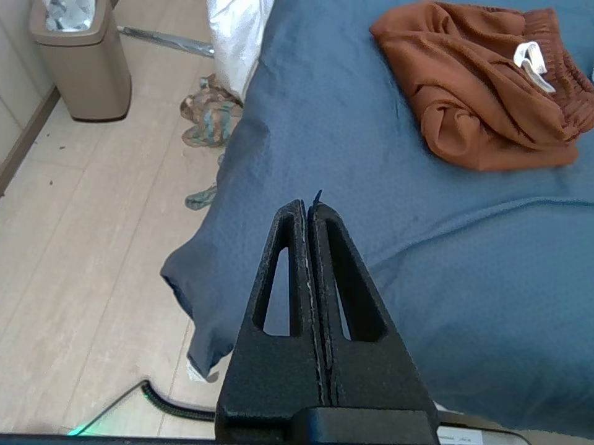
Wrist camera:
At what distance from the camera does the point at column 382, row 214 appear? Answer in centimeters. about 38.8 centimeters
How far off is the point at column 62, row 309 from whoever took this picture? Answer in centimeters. about 82.2 centimeters
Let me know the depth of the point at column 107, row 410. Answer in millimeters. about 782 millimeters
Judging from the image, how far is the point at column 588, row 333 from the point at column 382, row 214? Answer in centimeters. about 20.8 centimeters
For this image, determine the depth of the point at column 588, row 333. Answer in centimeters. about 37.0 centimeters
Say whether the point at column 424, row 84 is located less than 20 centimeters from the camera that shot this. nope
